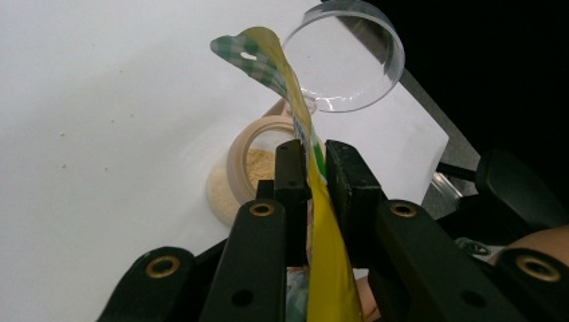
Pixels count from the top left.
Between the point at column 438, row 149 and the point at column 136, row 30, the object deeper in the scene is the point at column 438, row 149.
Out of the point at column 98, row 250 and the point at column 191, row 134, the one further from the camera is the point at column 191, row 134.
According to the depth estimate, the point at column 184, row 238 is 0.254 m from the camera.
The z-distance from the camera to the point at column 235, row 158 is 0.197 m.
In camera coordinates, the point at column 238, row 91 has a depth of 0.319 m.
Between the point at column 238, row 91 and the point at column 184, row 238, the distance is 0.161 m.
